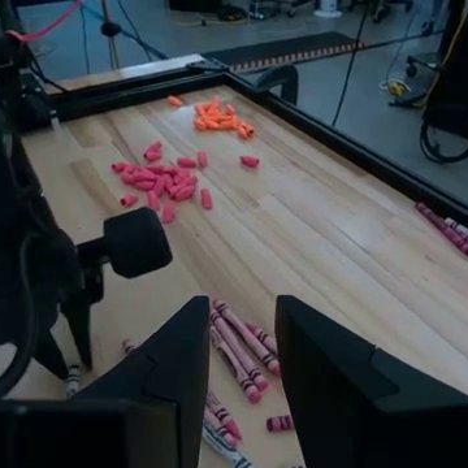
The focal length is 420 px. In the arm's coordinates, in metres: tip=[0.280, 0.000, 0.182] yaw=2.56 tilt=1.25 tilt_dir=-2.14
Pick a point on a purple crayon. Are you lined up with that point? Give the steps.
Purple crayon: pixel (281, 423)
Going straight down, the gripper lands: below the picture
Gap right in the picture ≈ 0.033 m
Gap up in the picture ≈ 0.067 m
Picture right, in the arm's axes = (cos(yaw), sin(yaw)) = (cos(2.56), sin(2.56)) = (-0.836, 0.549)
Picture up, in the arm's axes = (-sin(yaw), cos(yaw)) = (-0.549, -0.836)
Move = gap right × picture right + gap up × picture up = 0.033 × (-0.836, 0.549) + 0.067 × (-0.549, -0.836) = (-0.064, -0.038) m
New position = tip + move = (0.280, 0.000) + (-0.064, -0.038) = (0.216, -0.038) m
Length of the move = √((-0.064)² + (-0.038)²) = 0.074 m
Lined up (within 0.02 m)? 0.074 ≥ 0.02, so no
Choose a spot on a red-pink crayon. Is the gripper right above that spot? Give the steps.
Red-pink crayon: pixel (267, 356)
Going straight down, the gripper lands: below the picture
Gap right in the picture ≈ 0.028 m
Gap up in the picture ≈ 0.118 m
Picture right, in the arm's axes = (cos(yaw), sin(yaw)) = (cos(2.56), sin(2.56)) = (-0.836, 0.549)
Picture up, in the arm's axes = (-sin(yaw), cos(yaw)) = (-0.549, -0.836)
Move = gap right × picture right + gap up × picture up = 0.028 × (-0.836, 0.549) + 0.118 × (-0.549, -0.836) = (-0.088, -0.083) m
New position = tip + move = (0.280, 0.000) + (-0.088, -0.083) = (0.192, -0.083) m
Length of the move = √((-0.088)² + (-0.083)²) = 0.121 m
Lined up (within 0.02 m)? 0.121 ≥ 0.02, so no
